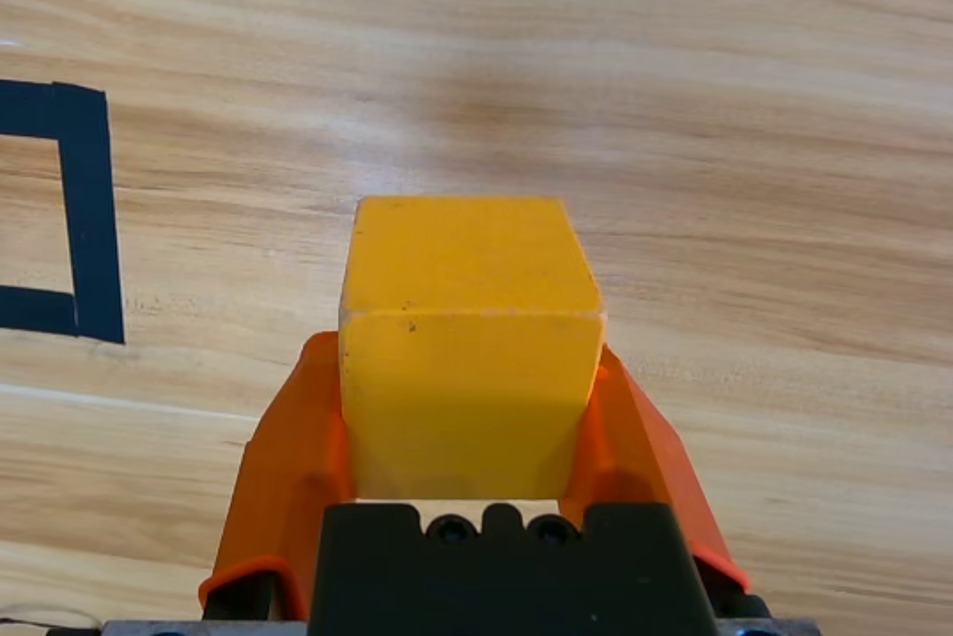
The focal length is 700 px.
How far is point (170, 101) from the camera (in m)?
0.246
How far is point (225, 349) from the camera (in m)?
0.286
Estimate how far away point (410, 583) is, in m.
0.073
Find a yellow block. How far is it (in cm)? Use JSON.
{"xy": [472, 309], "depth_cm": 10.2}
